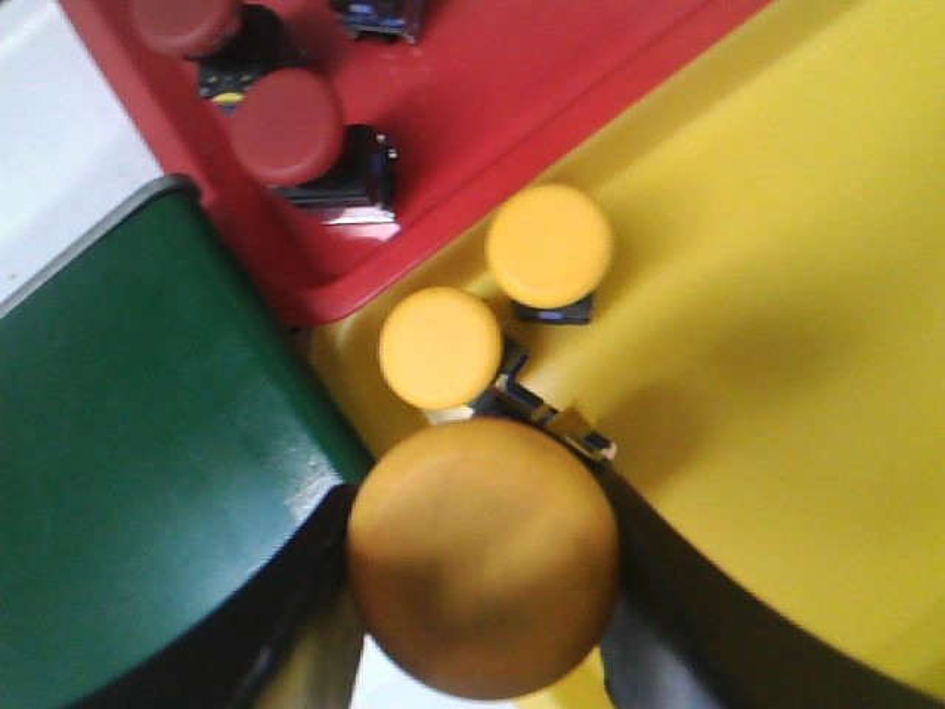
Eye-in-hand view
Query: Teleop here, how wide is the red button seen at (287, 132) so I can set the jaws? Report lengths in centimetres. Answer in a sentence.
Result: A gripper closing on the red button seen at (287, 132) needs an opening of about 3.6 centimetres.
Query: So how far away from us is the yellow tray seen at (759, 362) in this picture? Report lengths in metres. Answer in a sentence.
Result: The distance from the camera to the yellow tray seen at (759, 362) is 0.276 metres.
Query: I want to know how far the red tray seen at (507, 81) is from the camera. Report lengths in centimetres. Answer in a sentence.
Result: The red tray seen at (507, 81) appears at a camera distance of 30.2 centimetres.
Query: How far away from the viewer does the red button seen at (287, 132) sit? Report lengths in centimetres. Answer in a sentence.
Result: The estimated depth of the red button seen at (287, 132) from the camera is 23.3 centimetres.
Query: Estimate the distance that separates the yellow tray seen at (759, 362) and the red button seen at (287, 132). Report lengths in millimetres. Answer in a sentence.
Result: As the crow flies, the yellow tray seen at (759, 362) to the red button seen at (287, 132) is 189 millimetres.
